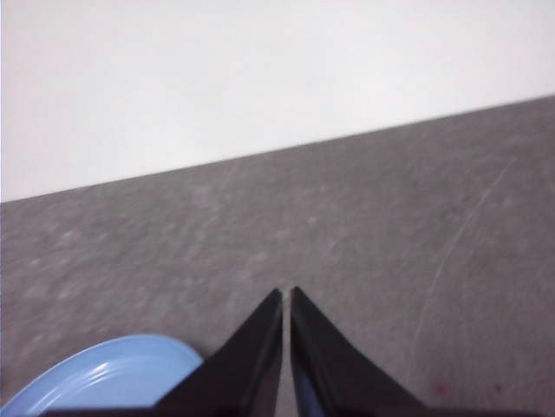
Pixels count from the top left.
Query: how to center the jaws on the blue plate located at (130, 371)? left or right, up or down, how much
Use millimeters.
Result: left 138 / down 192
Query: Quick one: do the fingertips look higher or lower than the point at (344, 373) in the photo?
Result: higher
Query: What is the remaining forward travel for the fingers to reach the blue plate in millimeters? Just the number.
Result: 171
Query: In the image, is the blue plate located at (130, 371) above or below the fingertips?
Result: below
